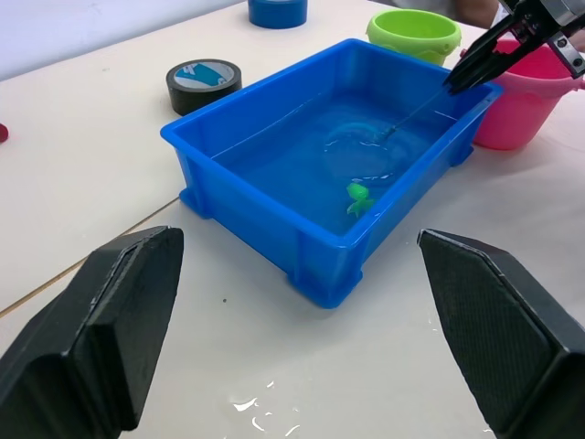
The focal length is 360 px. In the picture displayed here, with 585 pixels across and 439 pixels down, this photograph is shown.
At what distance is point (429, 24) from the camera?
1.602ft

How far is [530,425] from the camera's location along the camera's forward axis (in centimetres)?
6.2

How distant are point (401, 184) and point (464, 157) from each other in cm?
17.9

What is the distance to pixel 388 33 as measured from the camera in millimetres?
421

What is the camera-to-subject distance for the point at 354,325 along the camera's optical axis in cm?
26.2

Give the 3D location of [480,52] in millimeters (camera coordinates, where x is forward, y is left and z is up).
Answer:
(303, -161, 142)

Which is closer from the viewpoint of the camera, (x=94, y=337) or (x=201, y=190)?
(x=94, y=337)

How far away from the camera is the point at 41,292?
10.90 inches

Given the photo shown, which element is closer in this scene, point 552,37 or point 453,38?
point 552,37

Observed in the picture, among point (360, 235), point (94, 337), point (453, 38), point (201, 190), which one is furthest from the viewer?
point (453, 38)

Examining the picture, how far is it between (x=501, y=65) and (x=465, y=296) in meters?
0.299

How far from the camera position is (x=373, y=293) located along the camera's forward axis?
28.0 cm

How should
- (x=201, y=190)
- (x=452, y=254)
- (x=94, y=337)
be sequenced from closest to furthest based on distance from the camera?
(x=94, y=337)
(x=452, y=254)
(x=201, y=190)

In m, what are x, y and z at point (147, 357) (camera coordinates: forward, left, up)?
(0.073, 0.030, -0.029)

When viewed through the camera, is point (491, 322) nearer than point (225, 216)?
Yes

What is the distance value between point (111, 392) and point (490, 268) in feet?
0.247

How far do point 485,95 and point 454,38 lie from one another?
0.120 meters

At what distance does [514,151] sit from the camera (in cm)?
41.8

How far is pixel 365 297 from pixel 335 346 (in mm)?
46

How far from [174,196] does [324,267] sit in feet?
0.581

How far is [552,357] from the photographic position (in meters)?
0.057

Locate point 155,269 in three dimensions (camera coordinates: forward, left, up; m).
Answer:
(0.078, 0.030, -0.011)

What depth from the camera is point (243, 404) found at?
0.742 feet
